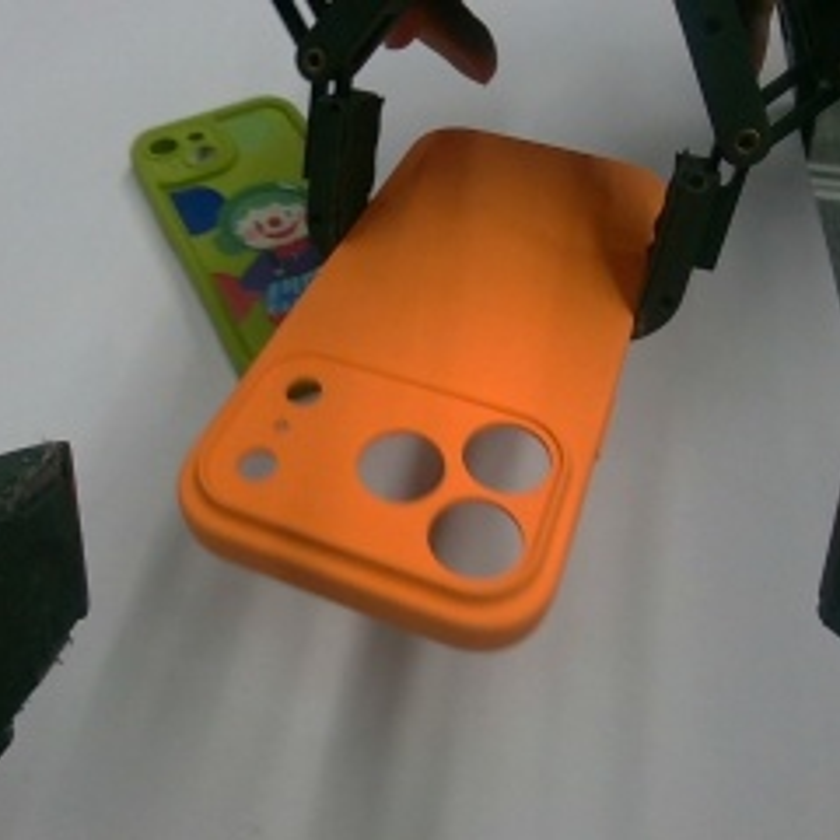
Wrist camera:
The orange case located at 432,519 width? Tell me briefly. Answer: Best guess: 7.3 cm.
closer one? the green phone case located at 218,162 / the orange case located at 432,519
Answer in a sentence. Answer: It looks like the orange case is nearer.
